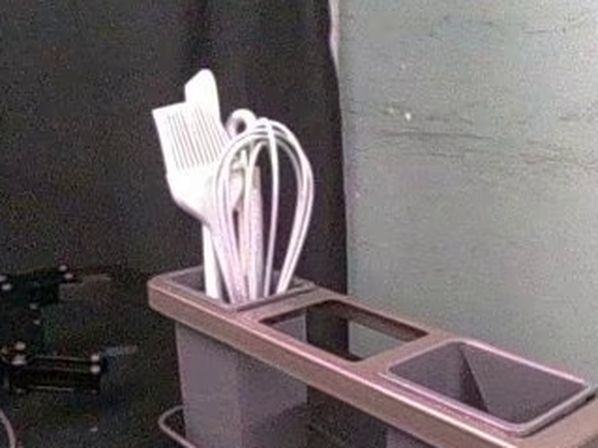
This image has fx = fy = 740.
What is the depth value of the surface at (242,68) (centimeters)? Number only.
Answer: 96.7
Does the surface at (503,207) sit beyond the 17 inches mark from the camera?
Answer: Yep.
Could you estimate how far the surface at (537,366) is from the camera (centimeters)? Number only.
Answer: 26.6
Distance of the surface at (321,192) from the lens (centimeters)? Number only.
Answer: 101.7
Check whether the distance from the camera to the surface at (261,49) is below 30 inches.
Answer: Nope.
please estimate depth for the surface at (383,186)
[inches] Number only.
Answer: 39.3
